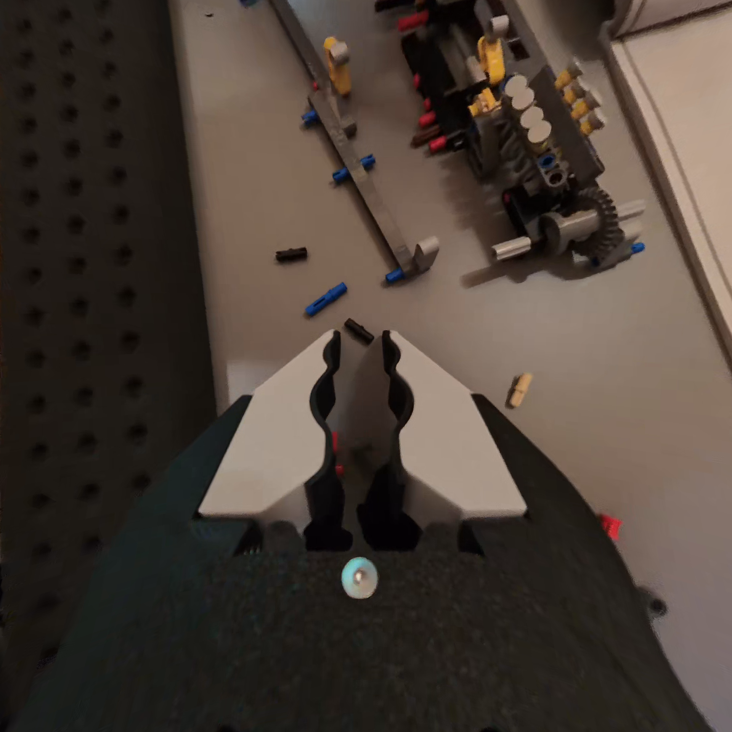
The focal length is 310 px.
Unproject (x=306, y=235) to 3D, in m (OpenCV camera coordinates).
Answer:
(-0.032, -0.070, 0.165)

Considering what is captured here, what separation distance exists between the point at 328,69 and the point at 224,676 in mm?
253

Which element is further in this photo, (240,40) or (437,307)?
(240,40)

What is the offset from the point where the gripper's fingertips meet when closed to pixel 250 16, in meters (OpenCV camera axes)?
(-0.069, -0.198, 0.035)

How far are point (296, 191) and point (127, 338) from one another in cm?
11.3

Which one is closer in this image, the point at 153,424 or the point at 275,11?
the point at 153,424

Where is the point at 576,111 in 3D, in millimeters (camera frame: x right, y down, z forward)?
(87, -105, 127)

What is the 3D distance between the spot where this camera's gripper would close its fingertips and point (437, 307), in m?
0.040

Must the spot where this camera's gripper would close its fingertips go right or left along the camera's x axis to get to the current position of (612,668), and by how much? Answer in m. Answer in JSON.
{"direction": "right", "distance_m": 0.034}

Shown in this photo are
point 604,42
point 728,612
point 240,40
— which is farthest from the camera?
point 240,40

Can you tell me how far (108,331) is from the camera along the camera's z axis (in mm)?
143

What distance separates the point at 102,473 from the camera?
0.441 ft

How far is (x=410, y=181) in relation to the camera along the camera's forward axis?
16.5 centimetres

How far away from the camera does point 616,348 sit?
14.5 centimetres

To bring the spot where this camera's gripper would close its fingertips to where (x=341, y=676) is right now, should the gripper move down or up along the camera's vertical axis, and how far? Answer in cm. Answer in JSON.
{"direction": "down", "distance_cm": 5.6}

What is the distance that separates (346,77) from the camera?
16.5 cm

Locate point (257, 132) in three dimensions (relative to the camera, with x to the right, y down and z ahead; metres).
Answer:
(-0.062, -0.134, 0.176)

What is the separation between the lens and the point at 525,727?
36 mm

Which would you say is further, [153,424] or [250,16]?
[250,16]

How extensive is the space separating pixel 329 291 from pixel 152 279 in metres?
0.084

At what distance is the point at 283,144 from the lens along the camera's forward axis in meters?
0.174

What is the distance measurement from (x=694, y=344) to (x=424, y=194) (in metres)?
0.147

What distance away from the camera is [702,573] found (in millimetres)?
129

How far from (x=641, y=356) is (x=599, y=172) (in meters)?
0.083

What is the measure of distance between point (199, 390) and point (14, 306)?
0.100 m

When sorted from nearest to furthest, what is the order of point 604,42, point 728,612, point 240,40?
1. point 728,612
2. point 604,42
3. point 240,40

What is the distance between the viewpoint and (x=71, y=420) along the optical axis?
139mm
